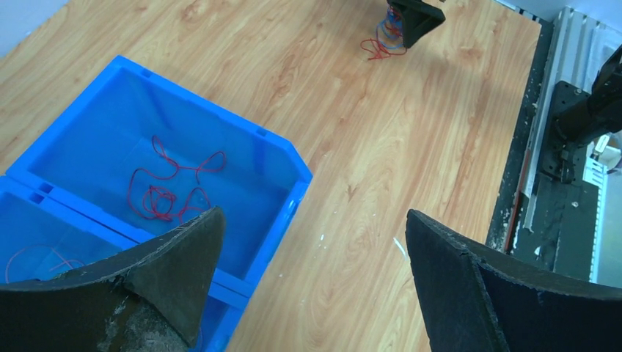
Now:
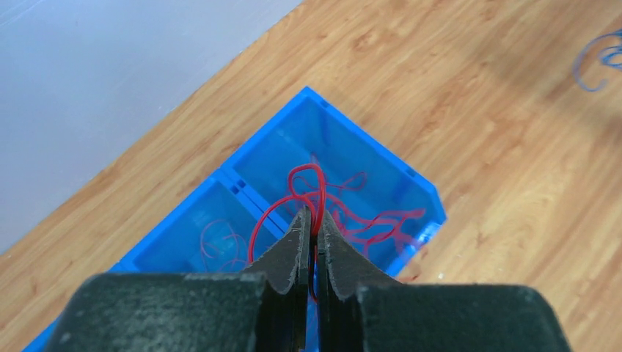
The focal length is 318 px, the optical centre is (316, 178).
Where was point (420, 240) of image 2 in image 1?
[291, 205]
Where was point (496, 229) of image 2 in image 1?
[362, 178]
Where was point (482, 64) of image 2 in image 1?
[318, 25]
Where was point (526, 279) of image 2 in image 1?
[397, 217]
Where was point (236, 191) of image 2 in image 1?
[39, 199]
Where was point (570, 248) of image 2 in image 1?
[425, 179]
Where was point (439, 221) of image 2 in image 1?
[306, 180]
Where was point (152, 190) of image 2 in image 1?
out of view
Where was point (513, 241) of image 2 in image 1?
[379, 185]
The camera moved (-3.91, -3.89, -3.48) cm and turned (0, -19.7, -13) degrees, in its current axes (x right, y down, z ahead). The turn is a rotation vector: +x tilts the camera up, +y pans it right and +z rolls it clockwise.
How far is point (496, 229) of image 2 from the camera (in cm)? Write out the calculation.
In image 1: (362, 178)
Lens distortion: small
With the camera's turn undone = (362, 178) rotated by (0, 19.7, 13) degrees = (482, 203)
Disparity in y = 203 - 229 = -26 px
Pixels from centre = 203 - 178 = 25 px
Depth = (focal length × move down - pixels from centre × move ahead) / disparity = (318 × (-3.89) - 25 × (-3.48)) / (-26) = (-1237.02 - (-87)) / (-26) = -1150.02 / (-26) = 44.2 cm
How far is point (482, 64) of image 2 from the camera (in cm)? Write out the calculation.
In image 1: (318, 25)
Lens distortion: small
With the camera's turn undone = (318, 25) rotated by (0, 19.7, 13) degrees = (470, 30)
Disparity in y = 30 - 64 = -34 px
Pixels from centre = 30 - 178 = -148 px
Depth = (focal length × move down - pixels from centre × move ahead) / disparity = (318 × (-3.89) - (-148) × (-3.48)) / (-34) = (-1237.02 - 515.04) / (-34) = -1752.06 / (-34) = 51.5 cm
